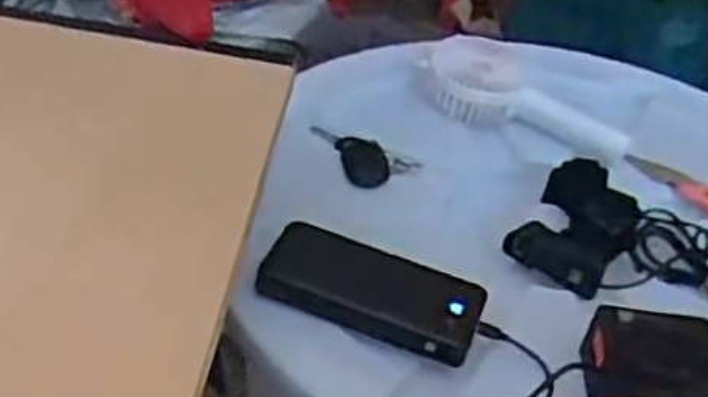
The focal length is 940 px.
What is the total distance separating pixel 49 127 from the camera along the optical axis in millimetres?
797

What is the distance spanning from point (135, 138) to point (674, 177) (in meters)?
0.481

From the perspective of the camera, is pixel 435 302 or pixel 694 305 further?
pixel 694 305

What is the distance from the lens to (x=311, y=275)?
666 mm

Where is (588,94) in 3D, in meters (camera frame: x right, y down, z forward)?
(0.230, -0.102, 0.950)

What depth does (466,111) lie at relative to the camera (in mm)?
889

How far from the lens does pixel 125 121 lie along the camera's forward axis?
2.614 ft

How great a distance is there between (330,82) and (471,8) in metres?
1.569

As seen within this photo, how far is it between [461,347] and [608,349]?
0.096 m

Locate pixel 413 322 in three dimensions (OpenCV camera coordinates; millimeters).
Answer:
(41, 87, 655)

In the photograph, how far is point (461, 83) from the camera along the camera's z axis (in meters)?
0.903

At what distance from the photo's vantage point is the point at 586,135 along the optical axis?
910mm

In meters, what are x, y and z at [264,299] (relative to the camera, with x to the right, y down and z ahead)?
(-0.064, 0.072, 0.667)

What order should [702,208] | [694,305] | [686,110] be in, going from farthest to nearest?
[686,110]
[702,208]
[694,305]

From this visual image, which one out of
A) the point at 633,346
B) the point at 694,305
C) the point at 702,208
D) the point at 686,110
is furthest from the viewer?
the point at 686,110

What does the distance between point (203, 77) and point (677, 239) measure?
40.4 cm

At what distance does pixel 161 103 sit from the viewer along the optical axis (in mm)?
784

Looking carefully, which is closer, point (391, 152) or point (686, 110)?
point (391, 152)

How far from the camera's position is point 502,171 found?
882 millimetres

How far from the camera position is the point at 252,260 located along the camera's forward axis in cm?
71.1

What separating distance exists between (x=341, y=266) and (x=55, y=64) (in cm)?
29.1

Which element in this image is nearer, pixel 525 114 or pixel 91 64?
pixel 91 64

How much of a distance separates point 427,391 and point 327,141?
1.039ft
